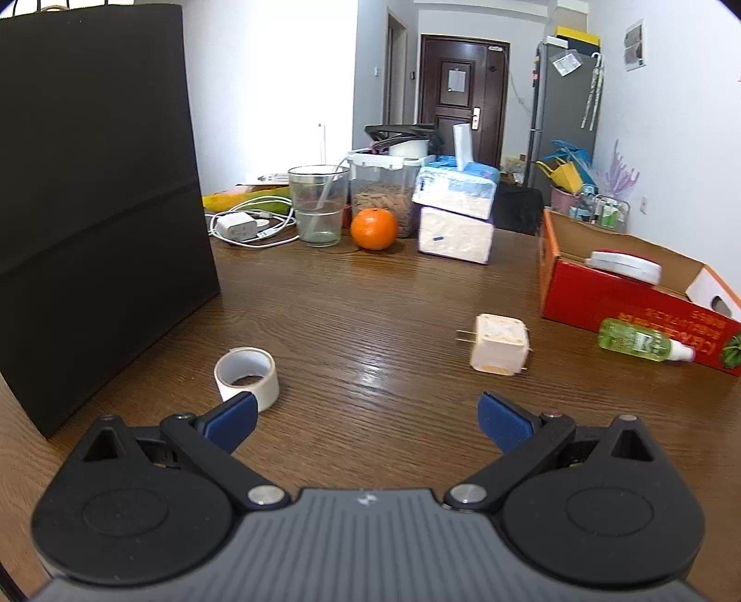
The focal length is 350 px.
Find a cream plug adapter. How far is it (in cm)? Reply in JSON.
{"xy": [499, 344], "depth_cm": 25.5}
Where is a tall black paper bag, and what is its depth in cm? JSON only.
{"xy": [93, 198], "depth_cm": 19.1}
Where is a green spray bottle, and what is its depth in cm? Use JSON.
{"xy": [641, 341], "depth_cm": 26.9}
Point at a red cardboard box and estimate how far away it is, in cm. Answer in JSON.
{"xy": [624, 301], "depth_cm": 28.7}
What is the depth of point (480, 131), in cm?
399.6
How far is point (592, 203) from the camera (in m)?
1.662
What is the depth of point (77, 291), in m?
0.193
